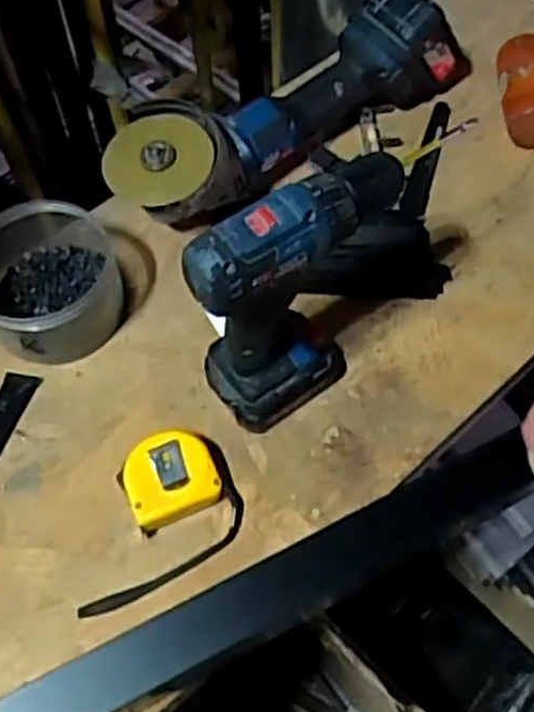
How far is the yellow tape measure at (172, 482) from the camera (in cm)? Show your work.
Endpoints: (126, 496), (213, 455)
True span ≈ 7.2 cm
Apparent span = √((213 − 126)² + (496 − 455)²) = 96 px
Focal length ≈ 810 px
Depth = focal length × true span ÷ apparent span = 810 × 7.2 ÷ 96 = 60.8 cm
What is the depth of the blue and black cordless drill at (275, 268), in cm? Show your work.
Endpoints: (191, 294), (404, 170)
True span ≈ 17.3 cm
Apparent span = √((404 − 191)² + (294 − 170)²) = 246 px
Depth = focal length × true span ÷ apparent span = 810 × 17.3 ÷ 246 = 57.0 cm
